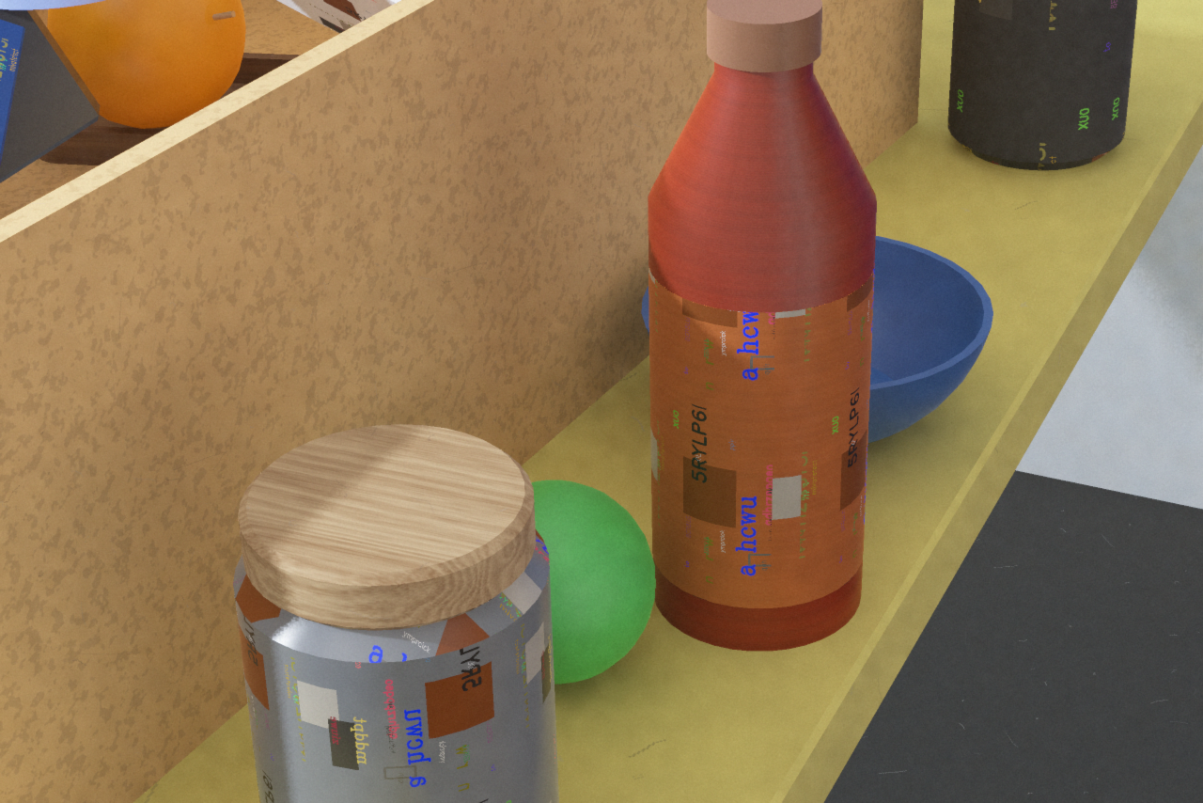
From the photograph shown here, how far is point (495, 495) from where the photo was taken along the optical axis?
522 millimetres

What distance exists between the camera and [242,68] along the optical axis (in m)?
1.032

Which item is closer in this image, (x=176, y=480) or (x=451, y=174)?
(x=176, y=480)

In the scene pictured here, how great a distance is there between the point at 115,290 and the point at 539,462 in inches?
8.98

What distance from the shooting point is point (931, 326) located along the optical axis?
793 mm

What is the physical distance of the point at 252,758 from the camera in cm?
63.0

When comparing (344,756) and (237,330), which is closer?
(344,756)

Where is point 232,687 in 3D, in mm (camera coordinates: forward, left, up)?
(643, 102, -79)

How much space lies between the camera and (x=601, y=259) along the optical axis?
0.773 metres

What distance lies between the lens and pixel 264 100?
59.3cm

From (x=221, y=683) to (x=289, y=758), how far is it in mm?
117

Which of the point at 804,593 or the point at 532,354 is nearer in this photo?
the point at 804,593

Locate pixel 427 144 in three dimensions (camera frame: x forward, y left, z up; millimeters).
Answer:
(664, 50, 73)

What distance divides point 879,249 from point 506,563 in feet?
1.089

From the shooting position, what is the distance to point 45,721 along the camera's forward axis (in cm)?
57.5

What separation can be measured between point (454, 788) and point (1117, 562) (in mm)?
1808

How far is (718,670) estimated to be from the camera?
0.660 m

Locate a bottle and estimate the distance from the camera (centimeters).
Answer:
(760,344), 61.8 centimeters
